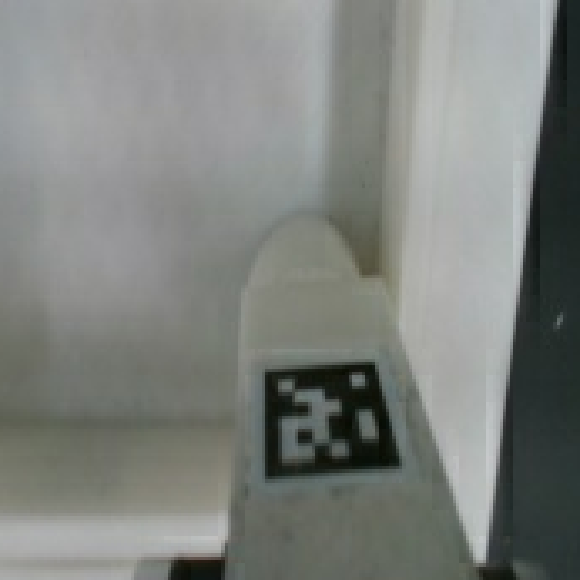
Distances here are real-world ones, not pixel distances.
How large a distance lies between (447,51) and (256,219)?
55mm

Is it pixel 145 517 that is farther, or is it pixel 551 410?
pixel 551 410

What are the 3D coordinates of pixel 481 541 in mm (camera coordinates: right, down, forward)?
(48, 36, 132)

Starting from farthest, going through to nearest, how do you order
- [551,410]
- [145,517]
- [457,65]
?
[551,410] > [145,517] > [457,65]

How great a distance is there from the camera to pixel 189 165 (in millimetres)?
138

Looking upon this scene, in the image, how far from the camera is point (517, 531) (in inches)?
6.60

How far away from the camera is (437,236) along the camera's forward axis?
0.116 meters

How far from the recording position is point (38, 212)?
13.9 cm

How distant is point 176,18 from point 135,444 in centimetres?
6.4

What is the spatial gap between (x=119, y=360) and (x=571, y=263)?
12.9 centimetres

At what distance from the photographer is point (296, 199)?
14.1 cm

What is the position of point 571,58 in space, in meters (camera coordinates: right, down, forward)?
(0.074, -0.034, 0.139)

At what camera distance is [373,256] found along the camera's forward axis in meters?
0.144

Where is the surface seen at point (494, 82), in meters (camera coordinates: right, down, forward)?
(0.042, -0.024, 0.110)

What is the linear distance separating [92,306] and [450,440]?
3.76 inches

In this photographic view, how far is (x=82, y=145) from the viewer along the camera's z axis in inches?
5.35

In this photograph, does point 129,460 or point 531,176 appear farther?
point 129,460

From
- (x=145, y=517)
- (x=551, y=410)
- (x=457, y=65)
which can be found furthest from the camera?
(x=551, y=410)

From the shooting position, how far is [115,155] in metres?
0.137

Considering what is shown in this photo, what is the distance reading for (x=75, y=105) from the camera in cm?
13.4

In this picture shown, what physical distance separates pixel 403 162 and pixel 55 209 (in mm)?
88

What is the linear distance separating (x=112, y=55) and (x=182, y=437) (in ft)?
0.194

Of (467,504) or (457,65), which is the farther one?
(467,504)
